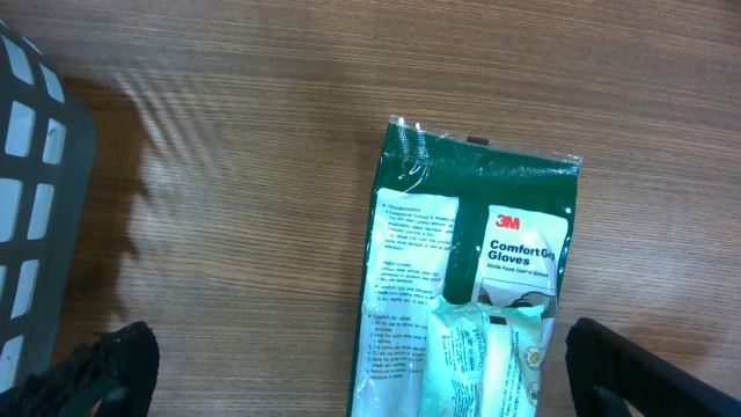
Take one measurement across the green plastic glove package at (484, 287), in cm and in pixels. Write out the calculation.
True span ≈ 12.8 cm
Edges: (363, 264), (556, 302)
Apparent span = √((556 − 363)² + (302 − 264)²) = 197 px
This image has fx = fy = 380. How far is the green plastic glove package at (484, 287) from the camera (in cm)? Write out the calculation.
Depth = focal length × true span / apparent span = 380 × 12.8 / 197 = 24.7 cm
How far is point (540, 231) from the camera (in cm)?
24.0
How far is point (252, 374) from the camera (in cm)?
23.3
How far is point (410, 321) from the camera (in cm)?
22.9
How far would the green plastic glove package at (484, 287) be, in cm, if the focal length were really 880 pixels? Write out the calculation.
Depth = focal length × true span / apparent span = 880 × 12.8 / 197 = 57.2 cm
